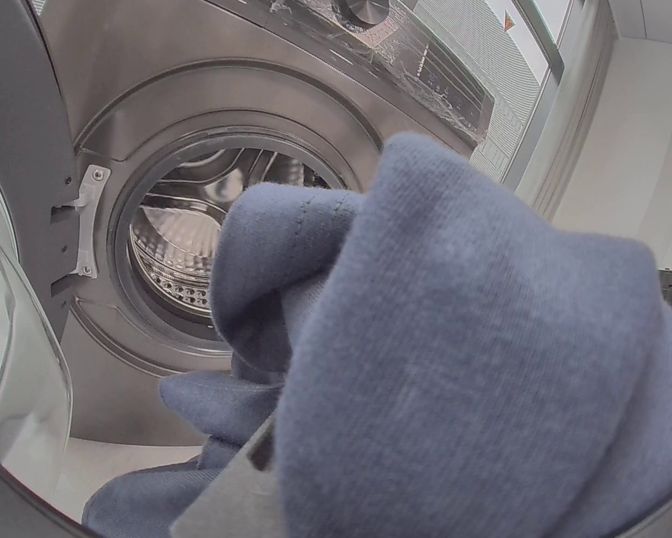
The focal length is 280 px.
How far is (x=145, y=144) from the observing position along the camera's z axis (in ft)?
0.75

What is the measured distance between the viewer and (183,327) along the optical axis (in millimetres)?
379

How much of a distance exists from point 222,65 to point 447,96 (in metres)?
0.29

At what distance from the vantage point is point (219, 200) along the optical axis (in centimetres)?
55.9

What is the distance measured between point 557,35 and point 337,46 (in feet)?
8.13

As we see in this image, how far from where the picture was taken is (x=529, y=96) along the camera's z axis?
1486 millimetres

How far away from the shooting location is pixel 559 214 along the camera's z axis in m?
1.91

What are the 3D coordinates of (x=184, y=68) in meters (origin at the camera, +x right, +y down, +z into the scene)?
(-0.145, -0.179, 0.201)

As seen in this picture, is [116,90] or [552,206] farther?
[552,206]

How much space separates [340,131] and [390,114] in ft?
0.23

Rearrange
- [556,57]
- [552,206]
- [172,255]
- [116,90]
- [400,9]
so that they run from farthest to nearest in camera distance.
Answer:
[552,206] → [556,57] → [172,255] → [400,9] → [116,90]

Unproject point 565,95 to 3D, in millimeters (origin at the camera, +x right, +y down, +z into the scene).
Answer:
(1606, -1140, 1338)

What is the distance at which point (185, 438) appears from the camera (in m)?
0.48

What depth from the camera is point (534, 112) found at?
1.56 metres

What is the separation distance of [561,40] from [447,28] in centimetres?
134.6

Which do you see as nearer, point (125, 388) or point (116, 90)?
point (116, 90)

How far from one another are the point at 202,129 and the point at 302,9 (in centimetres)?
15.6

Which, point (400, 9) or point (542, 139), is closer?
point (400, 9)

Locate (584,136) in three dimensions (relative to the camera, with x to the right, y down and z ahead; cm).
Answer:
(205.4, -100.5, 163.6)

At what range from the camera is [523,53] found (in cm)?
124.7

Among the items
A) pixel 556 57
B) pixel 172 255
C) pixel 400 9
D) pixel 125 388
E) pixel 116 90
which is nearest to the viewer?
pixel 116 90

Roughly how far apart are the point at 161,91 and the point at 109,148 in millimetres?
77

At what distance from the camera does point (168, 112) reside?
221 millimetres
